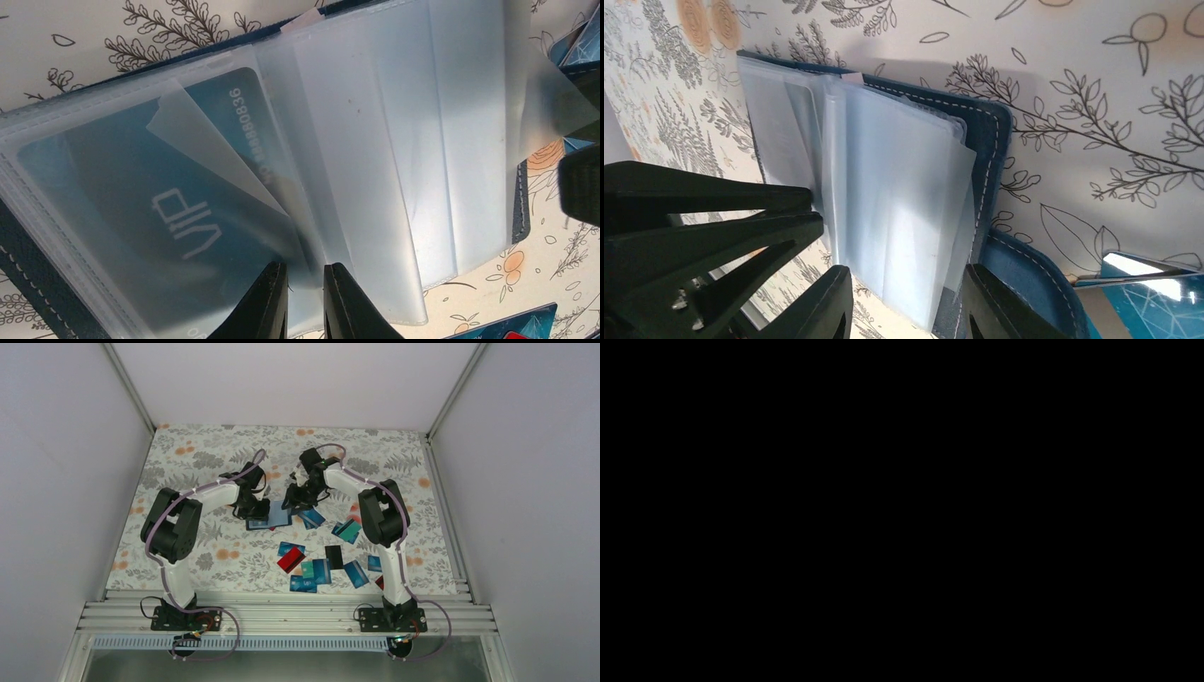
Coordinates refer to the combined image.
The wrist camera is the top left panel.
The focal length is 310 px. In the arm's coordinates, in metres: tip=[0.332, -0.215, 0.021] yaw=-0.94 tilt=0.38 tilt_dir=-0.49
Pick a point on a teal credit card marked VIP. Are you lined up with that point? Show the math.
Teal credit card marked VIP: pixel (141, 204)
Going straight down, the gripper lands at: (306, 277)
Offset right in the picture ~ -0.041 m
Offset up in the picture ~ 0.031 m
Picture right, in the arm's axes = (cos(yaw), sin(yaw)) = (cos(-0.94), sin(-0.94)) = (0.590, -0.808)
Picture up, in the arm's axes = (-sin(yaw), cos(yaw)) = (0.808, 0.590)
Move = offset right * picture right + offset up * picture up = -0.041 * (0.590, -0.808) + 0.031 * (0.808, 0.590) = (0.001, 0.051) m
New position = tip + move = (0.332, -0.215) + (0.001, 0.051) = (0.333, -0.164) m
Distance to move = sqrt(0.001**2 + 0.051**2) = 0.051 m
Lined up (within 0.02 m)? 0.051 >= 0.02, so no
